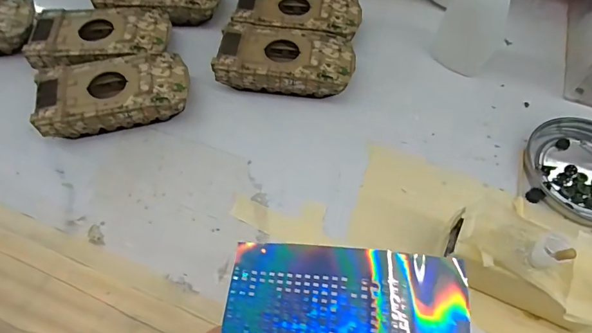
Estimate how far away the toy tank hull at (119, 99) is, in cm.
28.0
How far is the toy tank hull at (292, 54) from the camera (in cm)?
30.0
